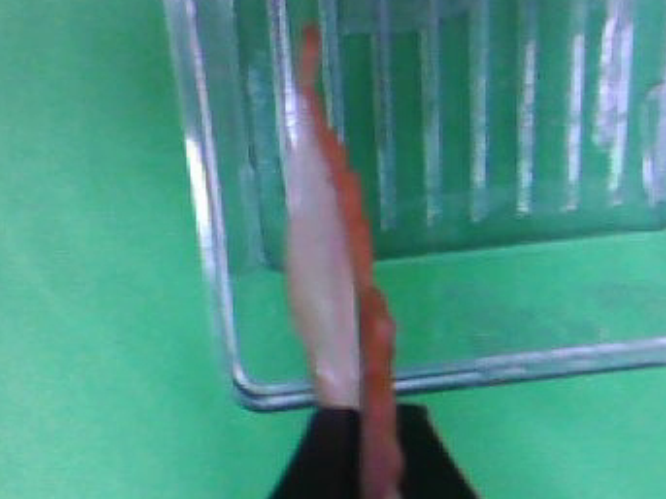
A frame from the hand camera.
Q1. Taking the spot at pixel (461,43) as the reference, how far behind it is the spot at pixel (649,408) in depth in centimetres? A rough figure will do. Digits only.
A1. 5

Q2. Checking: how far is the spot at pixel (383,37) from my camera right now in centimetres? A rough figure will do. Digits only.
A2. 21

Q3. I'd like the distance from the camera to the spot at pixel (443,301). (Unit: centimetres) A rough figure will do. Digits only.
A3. 24

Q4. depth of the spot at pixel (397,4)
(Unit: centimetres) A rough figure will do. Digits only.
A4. 21

